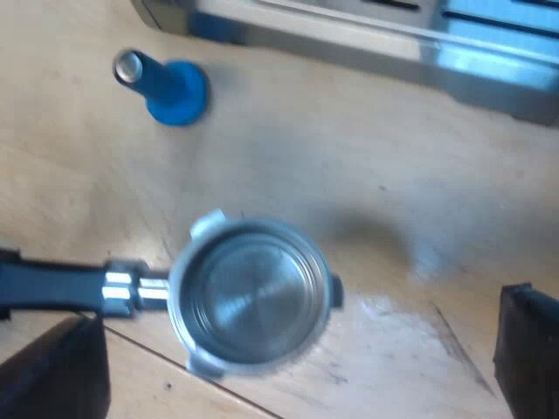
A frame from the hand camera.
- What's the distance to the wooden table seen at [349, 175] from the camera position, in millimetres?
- approx. 367 mm
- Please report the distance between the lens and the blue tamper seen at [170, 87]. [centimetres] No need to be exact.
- approx. 37 cm
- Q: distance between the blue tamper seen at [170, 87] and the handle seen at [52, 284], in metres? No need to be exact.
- approx. 0.20 m
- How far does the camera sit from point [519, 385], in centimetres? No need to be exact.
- approx. 10 cm
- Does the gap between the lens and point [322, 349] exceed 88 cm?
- no
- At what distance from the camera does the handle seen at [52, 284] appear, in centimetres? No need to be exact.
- approx. 21 cm
